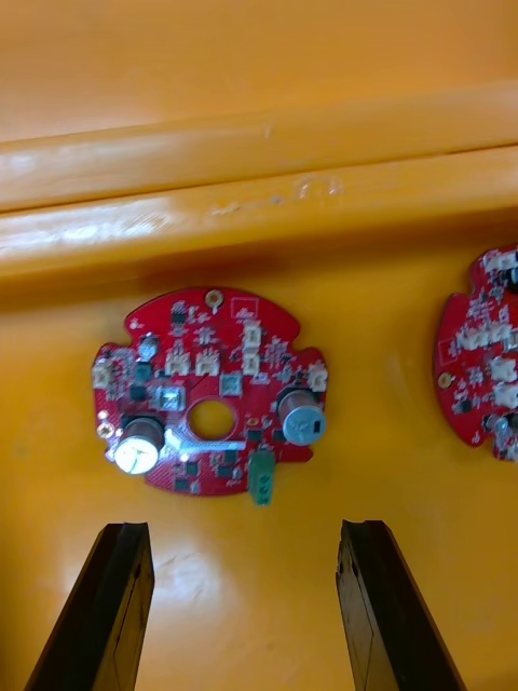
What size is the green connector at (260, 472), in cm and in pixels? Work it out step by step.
Actual size ≈ 2.1 cm
Edge pixels: (258, 504), (262, 451)
Apparent size = √((262 − 258)² + (504 − 451)²) = 53 px
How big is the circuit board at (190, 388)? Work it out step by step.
Actual size ≈ 9.0 cm
Edge pixels: (93, 377), (323, 404)
Apparent size = √((323 − 93)² + (404 − 377)²) = 232 px
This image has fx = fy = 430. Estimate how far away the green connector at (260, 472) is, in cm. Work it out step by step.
Depth = focal length × actual size / apparent size = 430 × 2.1 / 53 = 17.0 cm
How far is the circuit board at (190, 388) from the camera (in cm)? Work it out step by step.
Depth = focal length × actual size / apparent size = 430 × 9.0 / 232 = 16.7 cm
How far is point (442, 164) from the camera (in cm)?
10.7
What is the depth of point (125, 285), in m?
0.17
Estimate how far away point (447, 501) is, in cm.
19.5
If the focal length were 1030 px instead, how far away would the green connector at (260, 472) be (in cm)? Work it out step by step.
Depth = focal length × actual size / apparent size = 1030 × 2.1 / 53 = 40.8 cm
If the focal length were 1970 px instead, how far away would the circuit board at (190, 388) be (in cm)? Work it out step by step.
Depth = focal length × actual size / apparent size = 1970 × 9.0 / 232 = 76.4 cm
